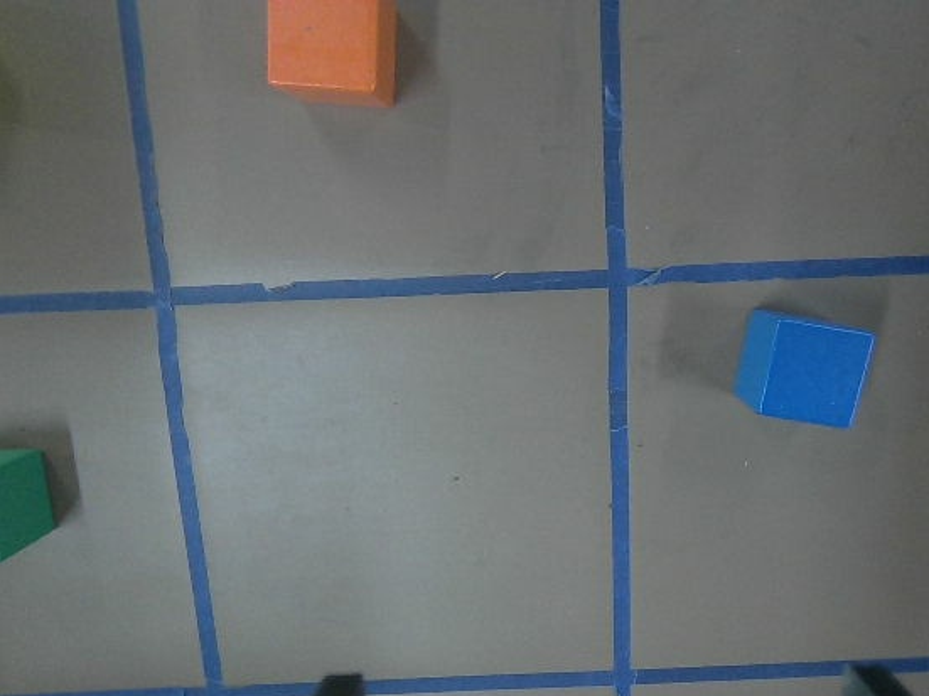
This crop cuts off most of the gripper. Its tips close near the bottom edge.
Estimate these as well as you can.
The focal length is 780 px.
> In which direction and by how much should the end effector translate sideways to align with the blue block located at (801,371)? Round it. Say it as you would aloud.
Right by eleven centimetres.
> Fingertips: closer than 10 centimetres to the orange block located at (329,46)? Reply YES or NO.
NO.
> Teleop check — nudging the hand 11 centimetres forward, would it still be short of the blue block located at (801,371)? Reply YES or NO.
YES.
